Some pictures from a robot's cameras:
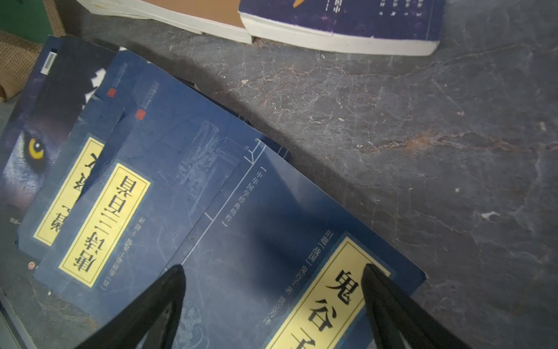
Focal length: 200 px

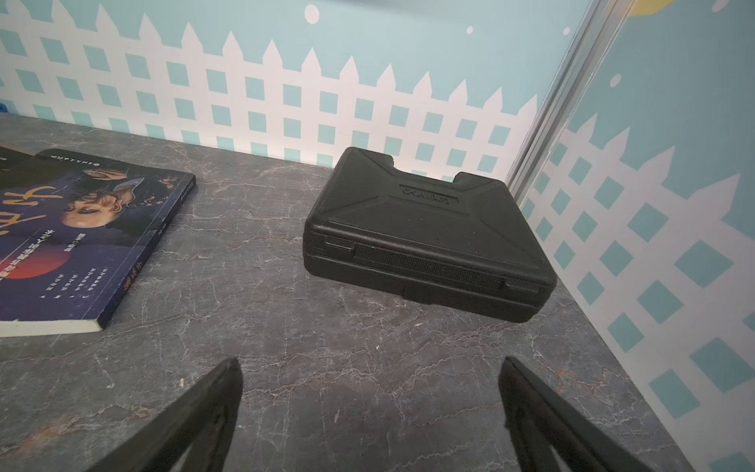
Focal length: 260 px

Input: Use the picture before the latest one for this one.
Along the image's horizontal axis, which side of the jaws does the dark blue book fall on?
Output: Left
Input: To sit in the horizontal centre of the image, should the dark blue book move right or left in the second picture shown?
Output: Right
